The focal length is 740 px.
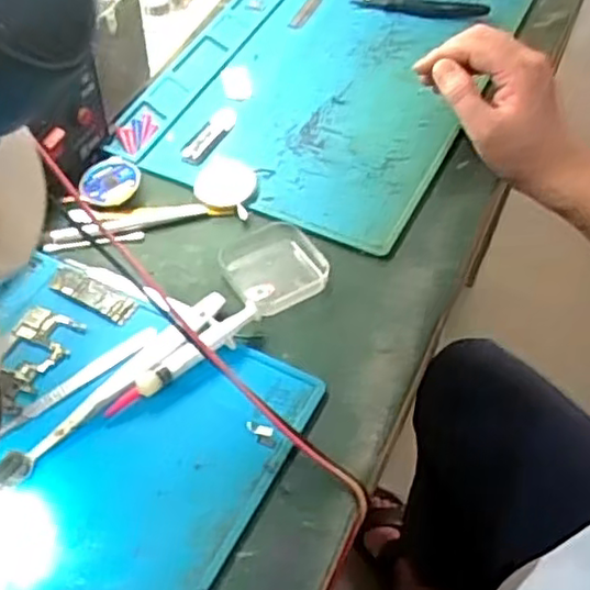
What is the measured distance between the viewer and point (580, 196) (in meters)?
0.545

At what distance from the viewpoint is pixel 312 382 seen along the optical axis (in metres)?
0.456

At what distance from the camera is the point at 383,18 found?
0.686 meters

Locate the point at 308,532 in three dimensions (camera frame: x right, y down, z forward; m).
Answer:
(0.008, 0.131, 0.399)

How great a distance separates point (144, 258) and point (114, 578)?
0.225 meters

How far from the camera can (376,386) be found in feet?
1.503

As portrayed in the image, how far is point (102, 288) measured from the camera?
1.615 ft

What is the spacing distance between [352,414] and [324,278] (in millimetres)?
97

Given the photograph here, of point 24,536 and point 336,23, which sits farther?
point 336,23

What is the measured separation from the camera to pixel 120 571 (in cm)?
37.9

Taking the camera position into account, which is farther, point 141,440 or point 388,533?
point 388,533

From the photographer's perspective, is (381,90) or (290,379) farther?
(381,90)

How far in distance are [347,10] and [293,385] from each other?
39.1 cm

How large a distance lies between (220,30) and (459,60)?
231 millimetres

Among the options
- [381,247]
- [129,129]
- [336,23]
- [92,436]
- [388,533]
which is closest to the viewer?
[92,436]

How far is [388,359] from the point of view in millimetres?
469

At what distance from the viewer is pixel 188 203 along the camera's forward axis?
0.554m

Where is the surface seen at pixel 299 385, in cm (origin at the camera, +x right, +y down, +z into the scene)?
(0.3, 5.6, 45.4)

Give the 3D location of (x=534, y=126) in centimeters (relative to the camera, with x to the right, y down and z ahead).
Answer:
(16.5, -11.5, 54.2)

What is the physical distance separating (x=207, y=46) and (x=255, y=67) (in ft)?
0.157

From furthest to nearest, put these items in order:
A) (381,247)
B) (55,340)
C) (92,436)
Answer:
1. (381,247)
2. (55,340)
3. (92,436)

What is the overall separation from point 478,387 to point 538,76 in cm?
32.4

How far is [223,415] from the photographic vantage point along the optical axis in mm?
440
